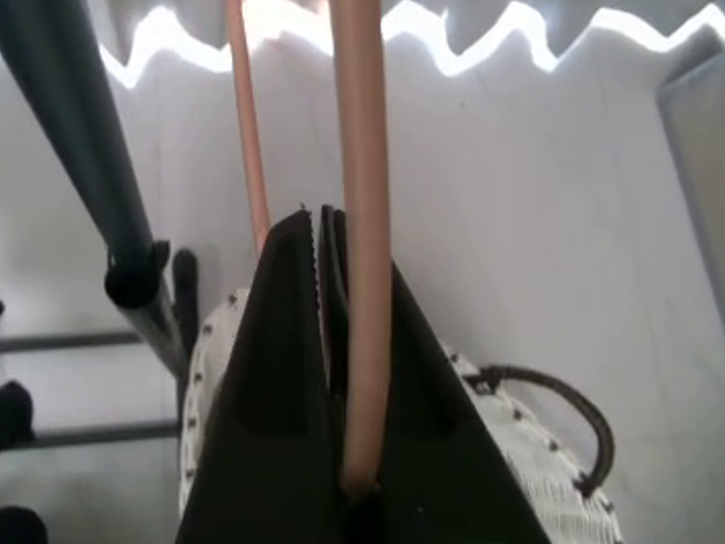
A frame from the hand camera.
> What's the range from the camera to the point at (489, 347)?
Approx. 114.0 centimetres
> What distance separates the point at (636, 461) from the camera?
Approx. 115.6 centimetres
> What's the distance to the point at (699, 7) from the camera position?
Approx. 121.7 centimetres
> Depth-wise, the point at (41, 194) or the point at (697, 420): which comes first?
The point at (41, 194)
